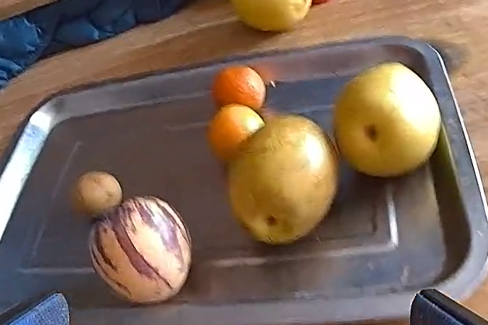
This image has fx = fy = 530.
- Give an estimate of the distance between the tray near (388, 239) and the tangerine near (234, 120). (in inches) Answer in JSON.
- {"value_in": 4.2}
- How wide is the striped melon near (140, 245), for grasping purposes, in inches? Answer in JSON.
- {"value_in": 1.8}
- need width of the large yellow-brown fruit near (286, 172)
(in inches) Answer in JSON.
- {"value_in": 2.2}
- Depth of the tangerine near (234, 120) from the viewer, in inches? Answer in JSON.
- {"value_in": 11.6}
